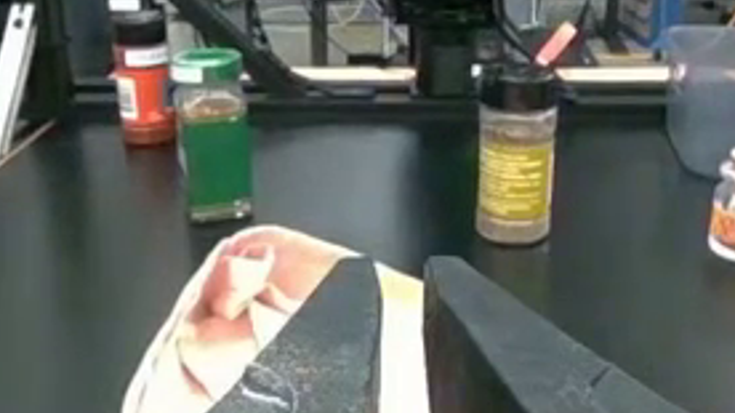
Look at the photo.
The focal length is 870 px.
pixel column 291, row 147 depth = 705 mm
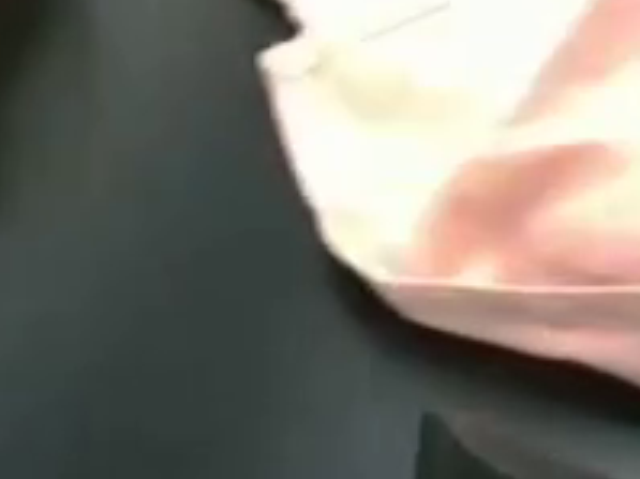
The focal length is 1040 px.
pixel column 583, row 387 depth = 301 mm
